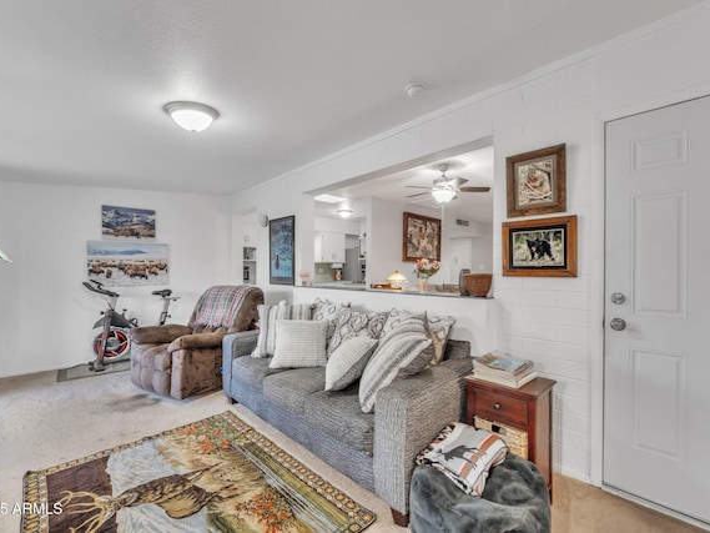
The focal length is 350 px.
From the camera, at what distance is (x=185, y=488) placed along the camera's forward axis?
1.99m

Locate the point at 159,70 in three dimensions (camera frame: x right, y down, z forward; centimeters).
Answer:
(-114, -115, 209)

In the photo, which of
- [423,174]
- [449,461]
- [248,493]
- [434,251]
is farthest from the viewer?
[434,251]

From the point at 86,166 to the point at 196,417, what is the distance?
3.04 m

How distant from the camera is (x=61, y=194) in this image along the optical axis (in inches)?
186

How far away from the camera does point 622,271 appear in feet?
5.85

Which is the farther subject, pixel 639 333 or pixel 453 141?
pixel 453 141

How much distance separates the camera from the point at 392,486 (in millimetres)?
1671

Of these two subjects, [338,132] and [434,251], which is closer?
[338,132]

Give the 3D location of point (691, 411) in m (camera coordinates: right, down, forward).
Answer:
(1.61, 0.69, 1.57)

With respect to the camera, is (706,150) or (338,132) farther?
(338,132)

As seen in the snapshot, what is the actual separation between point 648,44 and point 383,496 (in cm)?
263

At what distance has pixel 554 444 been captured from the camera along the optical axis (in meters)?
1.99

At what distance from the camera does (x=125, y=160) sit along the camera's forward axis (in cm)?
380

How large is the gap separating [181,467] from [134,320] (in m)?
3.54

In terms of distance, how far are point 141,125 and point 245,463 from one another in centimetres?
268

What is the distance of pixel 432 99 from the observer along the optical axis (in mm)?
2405

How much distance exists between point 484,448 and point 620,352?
3.06 ft

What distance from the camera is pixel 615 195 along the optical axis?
5.91ft

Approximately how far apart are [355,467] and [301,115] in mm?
2454

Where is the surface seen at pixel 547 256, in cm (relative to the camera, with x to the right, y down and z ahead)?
(115, -6, 201)

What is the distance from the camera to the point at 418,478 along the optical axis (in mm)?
1457

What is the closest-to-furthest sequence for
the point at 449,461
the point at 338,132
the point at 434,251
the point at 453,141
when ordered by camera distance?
the point at 449,461
the point at 453,141
the point at 338,132
the point at 434,251
